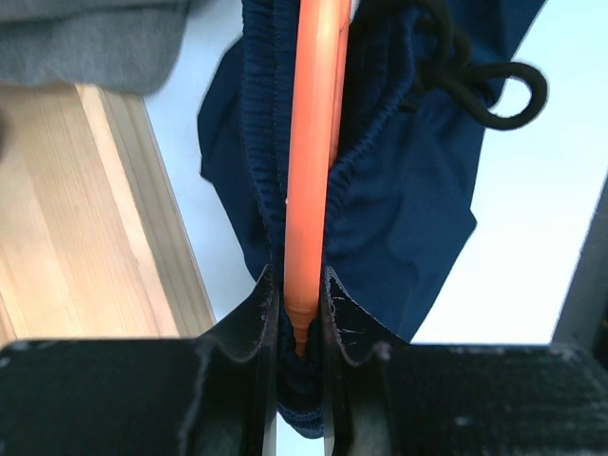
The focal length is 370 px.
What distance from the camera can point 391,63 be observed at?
16.0 centimetres

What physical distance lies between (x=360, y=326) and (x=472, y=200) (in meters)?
0.188

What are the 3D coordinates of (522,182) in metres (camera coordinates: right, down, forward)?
(0.148, -0.033, 0.254)

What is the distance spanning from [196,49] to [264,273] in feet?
0.781

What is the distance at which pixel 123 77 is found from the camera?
27.3 cm

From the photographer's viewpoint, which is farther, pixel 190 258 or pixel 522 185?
pixel 190 258

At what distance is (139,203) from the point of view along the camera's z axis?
0.272 metres

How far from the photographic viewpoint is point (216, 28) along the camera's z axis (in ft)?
0.941

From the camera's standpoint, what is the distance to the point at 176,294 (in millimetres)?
285

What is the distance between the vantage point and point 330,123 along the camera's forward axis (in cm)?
10.2

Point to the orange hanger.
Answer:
(309, 161)

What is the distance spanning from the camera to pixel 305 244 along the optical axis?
10.7 cm

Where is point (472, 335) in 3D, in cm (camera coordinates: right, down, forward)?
(12.4, 7.9, 27.6)

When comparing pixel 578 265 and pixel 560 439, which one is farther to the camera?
pixel 578 265

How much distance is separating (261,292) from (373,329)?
0.131 ft

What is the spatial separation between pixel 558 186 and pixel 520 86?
0.072m

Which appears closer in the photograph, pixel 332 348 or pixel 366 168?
pixel 332 348

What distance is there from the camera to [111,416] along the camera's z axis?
3.1 cm
